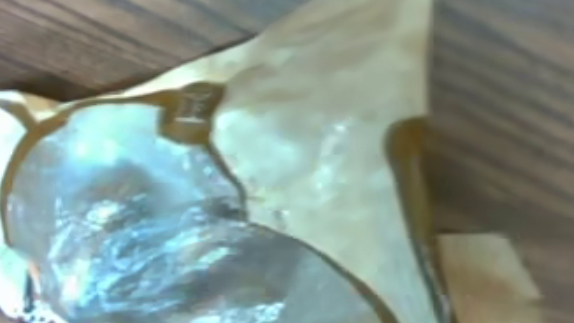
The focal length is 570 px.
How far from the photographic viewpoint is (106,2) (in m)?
0.187

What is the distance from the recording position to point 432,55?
0.176 meters

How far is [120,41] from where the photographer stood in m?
0.191

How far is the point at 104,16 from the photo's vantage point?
18.9 cm

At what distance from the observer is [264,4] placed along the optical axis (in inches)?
7.07

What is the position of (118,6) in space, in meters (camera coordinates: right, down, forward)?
(-0.054, -0.050, 0.187)

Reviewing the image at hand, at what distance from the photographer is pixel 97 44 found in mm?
192

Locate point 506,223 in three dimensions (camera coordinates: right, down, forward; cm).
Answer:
(7.6, 2.1, 19.2)

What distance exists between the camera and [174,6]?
0.184m

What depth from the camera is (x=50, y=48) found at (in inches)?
7.70

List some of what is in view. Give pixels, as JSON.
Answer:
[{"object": "bag", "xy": [234, 250]}]
